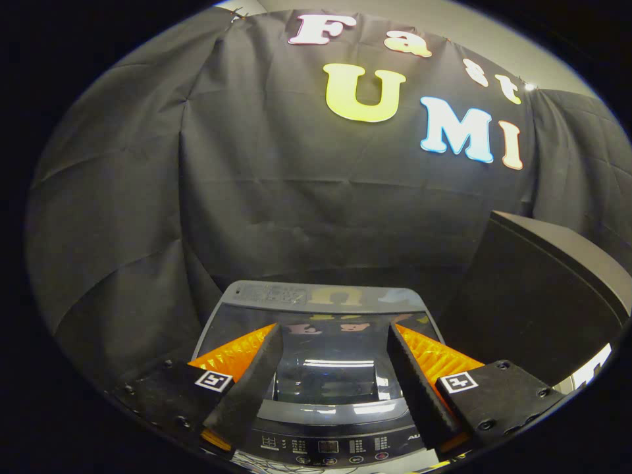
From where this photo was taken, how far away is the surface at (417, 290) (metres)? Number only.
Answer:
0.855
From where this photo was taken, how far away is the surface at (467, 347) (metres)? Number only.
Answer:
0.245
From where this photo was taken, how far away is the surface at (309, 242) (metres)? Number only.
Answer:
0.758
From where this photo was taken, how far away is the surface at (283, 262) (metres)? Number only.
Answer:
0.765
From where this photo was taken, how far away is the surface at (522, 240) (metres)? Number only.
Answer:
0.181
